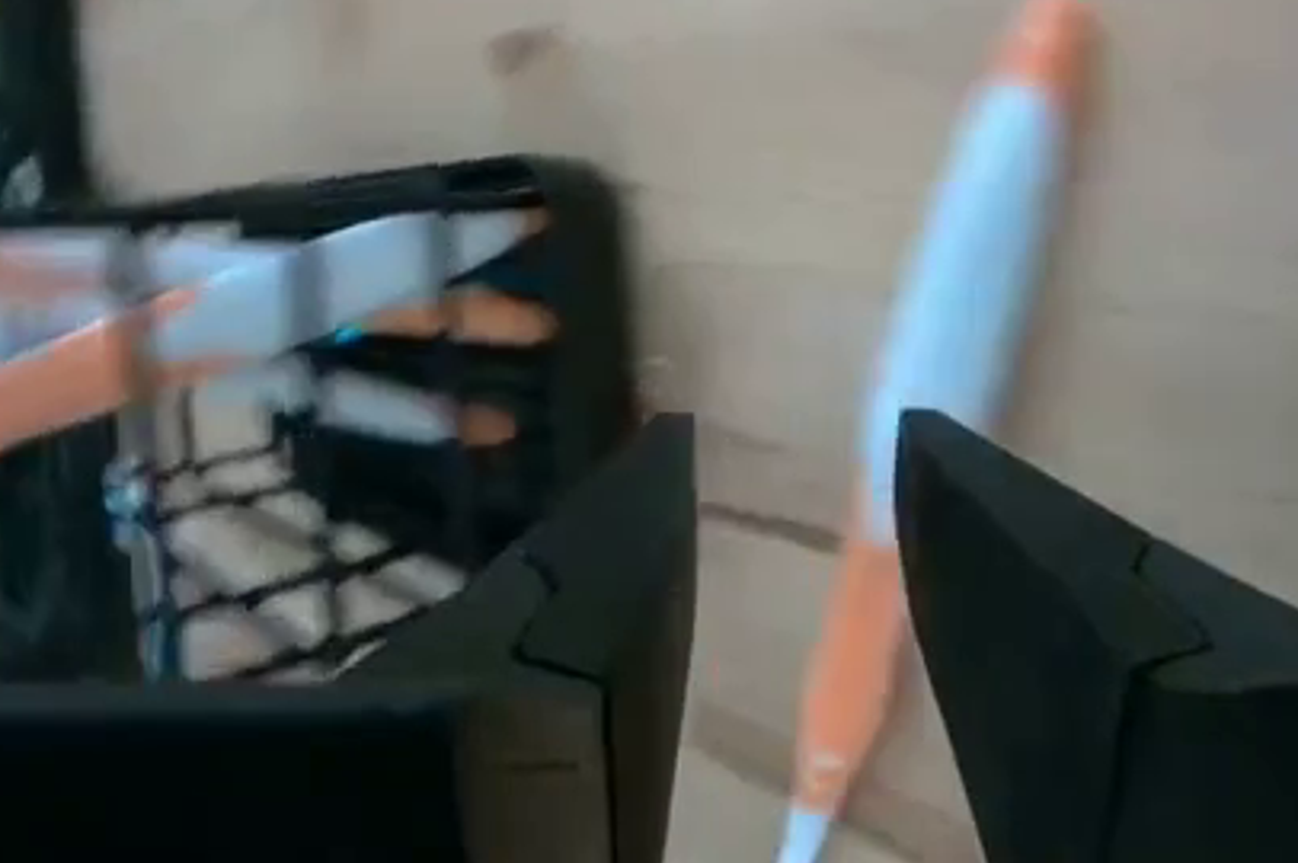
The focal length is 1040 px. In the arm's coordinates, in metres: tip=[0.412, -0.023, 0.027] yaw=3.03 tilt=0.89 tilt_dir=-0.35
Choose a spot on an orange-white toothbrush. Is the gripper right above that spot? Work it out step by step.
Orange-white toothbrush: at (941, 375)
Spot straight below the gripper: (1005, 404)
Error right in the picture ≈ -0.007 m
Error up in the picture ≈ 0.003 m
Picture right, in the arm's axes = (cos(yaw), sin(yaw)) = (cos(3.03), sin(3.03)) = (-0.994, 0.111)
Picture up, in the arm's axes = (-sin(yaw), cos(yaw)) = (-0.111, -0.994)
Move = error right * picture right + error up * picture up = -0.007 * (-0.994, 0.111) + 0.003 * (-0.111, -0.994) = (0.007, -0.004) m
New position = tip + move = (0.412, -0.023) + (0.007, -0.004) = (0.419, -0.027) m
Distance to move = sqrt(0.007^2 + (-0.004)^2) = 0.008 m
Lined up (within 0.02 m)? 0.008 < 0.02, so yes
